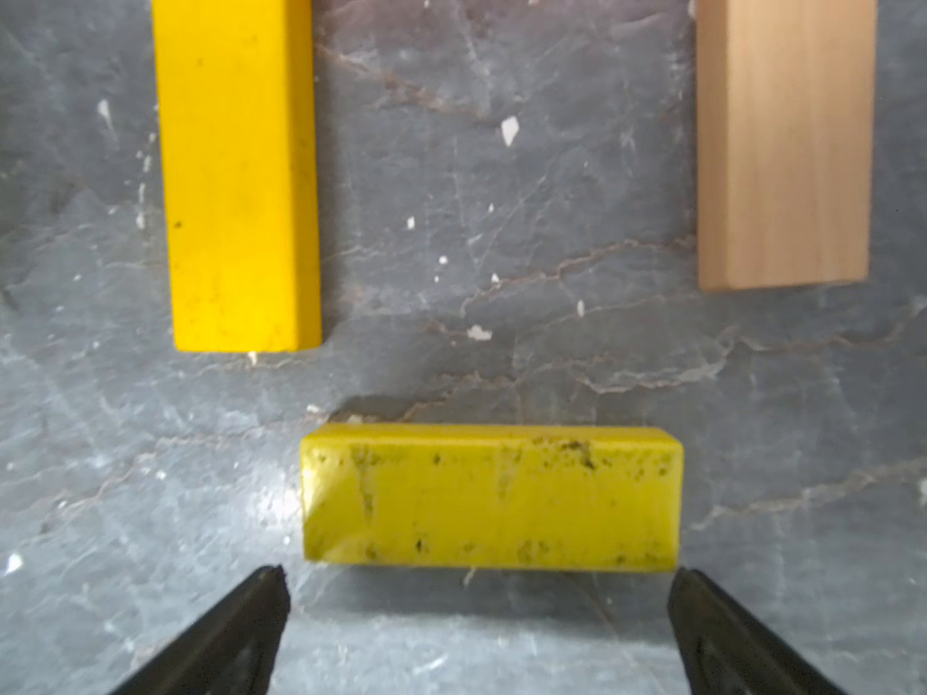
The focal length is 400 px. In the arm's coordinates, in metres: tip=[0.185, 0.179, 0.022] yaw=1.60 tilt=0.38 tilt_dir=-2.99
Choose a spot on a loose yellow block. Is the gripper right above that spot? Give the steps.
Loose yellow block: at (490, 497)
Spot straight below the gripper: (490, 549)
Offset right in the picture: about 0.001 m
Offset up in the picture: about 0.021 m
Picture right, in the arm's axes = (cos(yaw), sin(yaw)) = (cos(1.60), sin(1.60)) = (-0.029, 1.000)
Picture up, in the arm's axes = (-sin(yaw), cos(yaw)) = (-1.000, -0.029)
Move = offset right * picture right + offset up * picture up = 0.001 * (-0.029, 1.000) + 0.021 * (-1.000, -0.029) = (-0.021, 0.000) m
Target = tip + move = (0.185, 0.179) + (-0.021, 0.000) = (0.164, 0.179) m
Length of the move = sqrt((-0.021)^2 + 0.000^2) = 0.021 m
Lined up (within 0.02 m)? 0.021 >= 0.02, so no
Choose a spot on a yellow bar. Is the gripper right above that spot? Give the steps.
Yellow bar: at (239, 173)
Spot straight below the gripper: (490, 549)
Offset right in the picture: about -0.055 m
Offset up in the picture: about 0.089 m
Picture right, in the arm's axes = (cos(yaw), sin(yaw)) = (cos(1.60), sin(1.60)) = (-0.029, 1.000)
Picture up, in the arm's axes = (-sin(yaw), cos(yaw)) = (-1.000, -0.029)
Move = offset right * picture right + offset up * picture up = -0.055 * (-0.029, 1.000) + 0.089 * (-1.000, -0.029) = (-0.087, -0.058) m
Target = tip + move = (0.185, 0.179) + (-0.087, -0.058) = (0.098, 0.121) m
Length of the move = sqrt((-0.087)^2 + (-0.058)^2) = 0.105 m
Lined up (within 0.02 m)? 0.105 >= 0.02, so no
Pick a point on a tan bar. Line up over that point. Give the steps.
Tan bar: at (781, 143)
Spot straight below the gripper: (490, 549)
Offset right in the picture: about 0.062 m
Offset up in the picture: about 0.094 m
Picture right, in the arm's axes = (cos(yaw), sin(yaw)) = (cos(1.60), sin(1.60)) = (-0.029, 1.000)
Picture up, in the arm's axes = (-sin(yaw), cos(yaw)) = (-1.000, -0.029)
Move = offset right * picture right + offset up * picture up = 0.062 * (-0.029, 1.000) + 0.094 * (-1.000, -0.029) = (-0.096, 0.059) m
Target = tip + move = (0.185, 0.179) + (-0.096, 0.059) = (0.089, 0.238) m
Length of the move = sqrt((-0.096)^2 + 0.059^2) = 0.113 m
Already lined up (within 0.02 m)? 0.113 >= 0.02, so no
